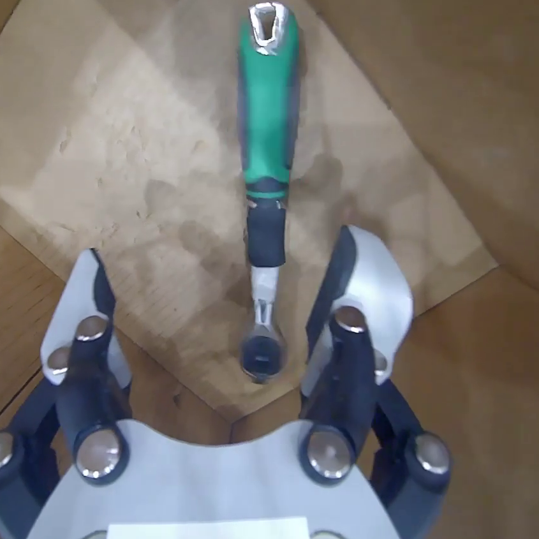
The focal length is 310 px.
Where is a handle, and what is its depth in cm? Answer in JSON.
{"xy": [270, 46], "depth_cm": 12.1}
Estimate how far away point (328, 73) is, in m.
0.154
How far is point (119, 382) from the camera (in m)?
0.082
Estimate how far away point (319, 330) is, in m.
0.090
